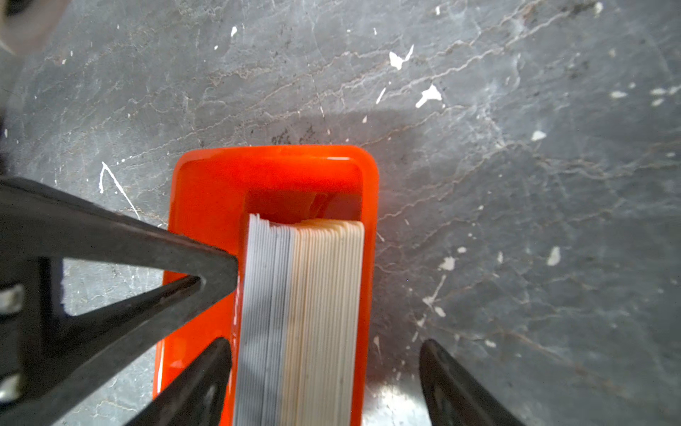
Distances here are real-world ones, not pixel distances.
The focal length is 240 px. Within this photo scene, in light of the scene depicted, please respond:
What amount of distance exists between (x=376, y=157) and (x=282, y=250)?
6.5cm

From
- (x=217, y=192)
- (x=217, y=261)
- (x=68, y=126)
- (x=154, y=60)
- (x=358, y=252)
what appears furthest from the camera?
(x=68, y=126)

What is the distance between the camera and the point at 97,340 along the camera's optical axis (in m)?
0.076

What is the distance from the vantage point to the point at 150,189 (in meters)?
0.179

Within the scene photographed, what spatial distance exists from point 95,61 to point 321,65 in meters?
0.229

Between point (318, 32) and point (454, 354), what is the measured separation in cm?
16.8

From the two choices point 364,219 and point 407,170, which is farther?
point 407,170

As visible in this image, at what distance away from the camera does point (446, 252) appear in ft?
0.347

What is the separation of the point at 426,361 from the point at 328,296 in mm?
45

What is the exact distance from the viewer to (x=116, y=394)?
0.180m

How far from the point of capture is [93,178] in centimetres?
20.8

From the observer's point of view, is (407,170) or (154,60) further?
(154,60)

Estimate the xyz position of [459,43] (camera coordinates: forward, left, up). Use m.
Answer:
(0.109, -0.061, 0.073)

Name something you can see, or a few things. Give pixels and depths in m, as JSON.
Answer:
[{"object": "bench", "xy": [516, 185], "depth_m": 0.098}]

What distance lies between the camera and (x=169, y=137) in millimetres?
175

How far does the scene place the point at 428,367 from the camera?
86mm

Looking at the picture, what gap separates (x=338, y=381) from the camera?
0.254 ft

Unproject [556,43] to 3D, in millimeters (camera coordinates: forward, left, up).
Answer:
(96, -93, 64)
